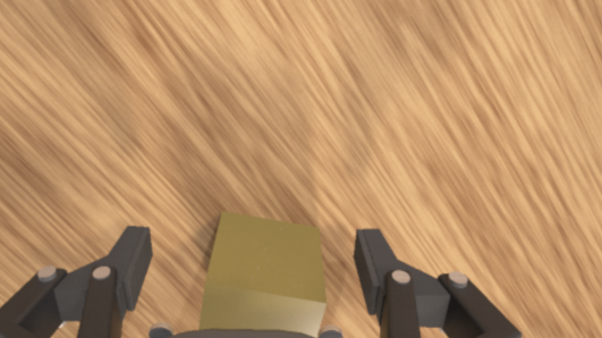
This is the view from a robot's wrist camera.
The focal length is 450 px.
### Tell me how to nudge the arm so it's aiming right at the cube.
Right by 4 millimetres, down by 2 millimetres

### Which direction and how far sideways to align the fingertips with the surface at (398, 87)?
Right by 45 millimetres

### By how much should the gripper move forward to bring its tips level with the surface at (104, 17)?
19 millimetres

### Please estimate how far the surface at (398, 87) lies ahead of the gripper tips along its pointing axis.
14 millimetres

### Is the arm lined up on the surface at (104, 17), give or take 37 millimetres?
No

